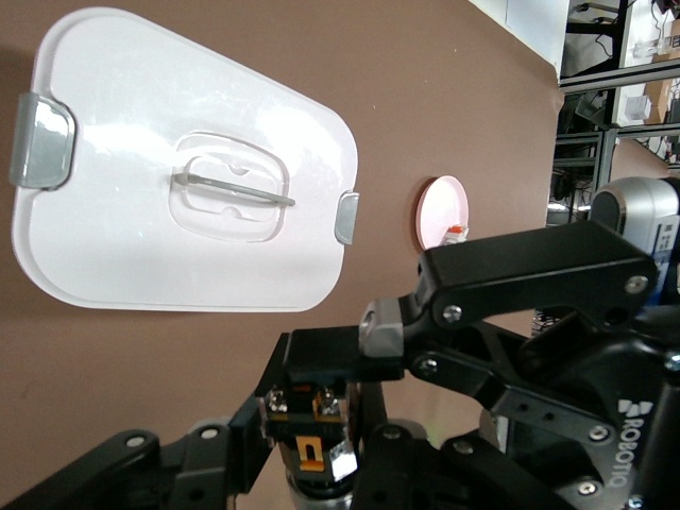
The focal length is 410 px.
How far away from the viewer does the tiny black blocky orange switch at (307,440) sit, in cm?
12.8cm
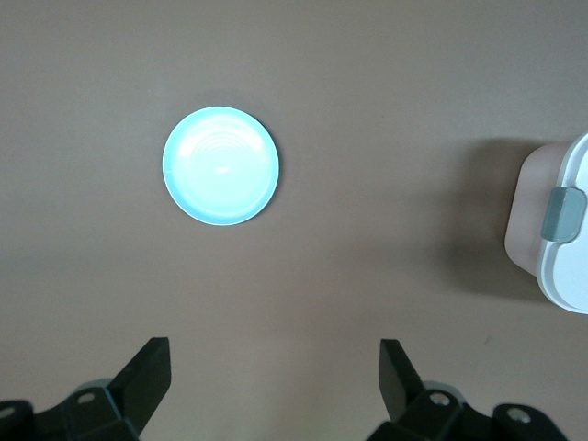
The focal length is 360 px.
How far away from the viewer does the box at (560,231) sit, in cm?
41.8cm
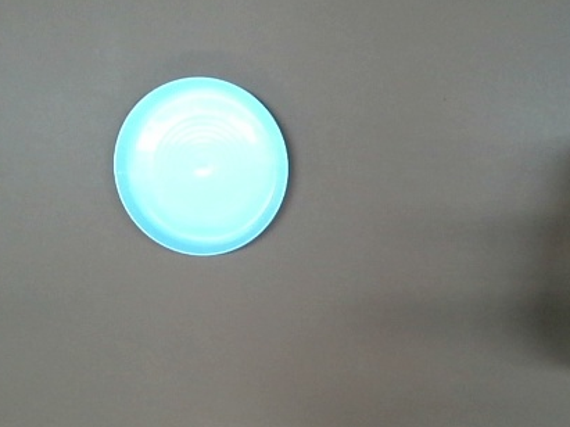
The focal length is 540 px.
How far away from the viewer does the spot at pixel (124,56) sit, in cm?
58.4cm
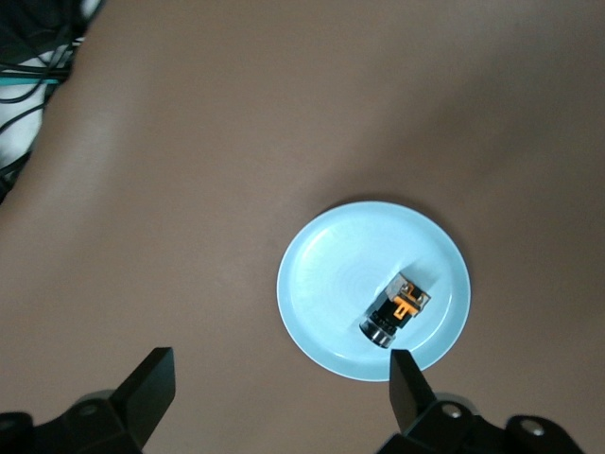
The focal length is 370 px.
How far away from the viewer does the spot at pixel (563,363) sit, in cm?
35.5cm
